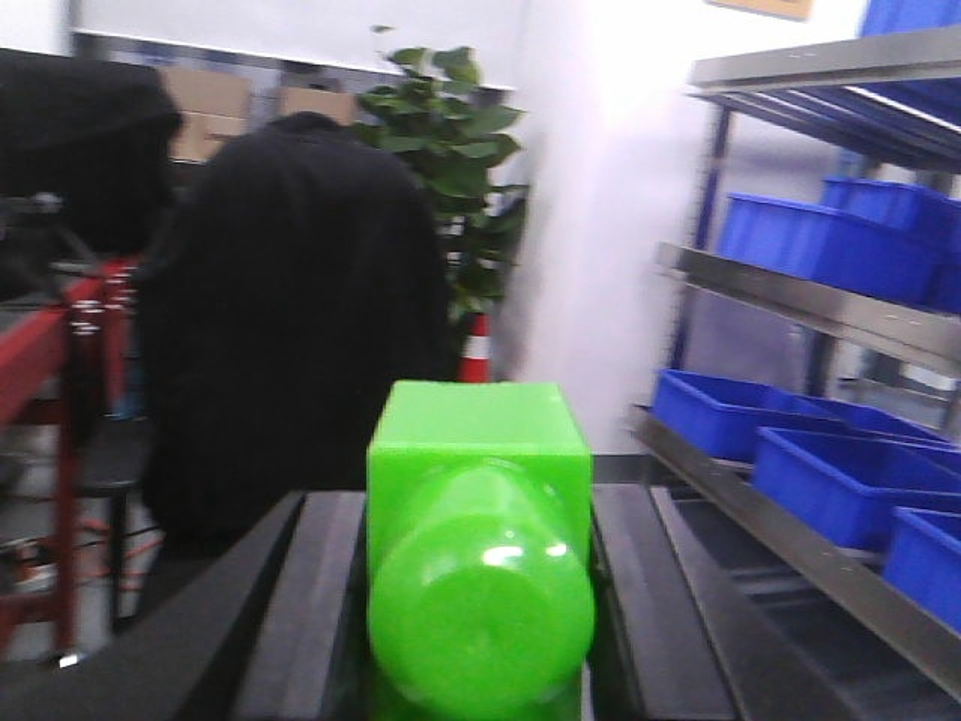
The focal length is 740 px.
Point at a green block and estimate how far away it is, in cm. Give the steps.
Pixel: (478, 466)
Edges: (368, 551), (587, 551)
Apparent size = 587 − 368 = 219 px
Actual size ≈ 2.7 cm
Distance from the camera = focal length × actual size ÷ apparent size = 740 × 2.7 ÷ 219 = 9.1 cm
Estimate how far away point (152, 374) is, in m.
1.25
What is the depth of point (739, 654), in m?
0.07
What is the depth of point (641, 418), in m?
2.37
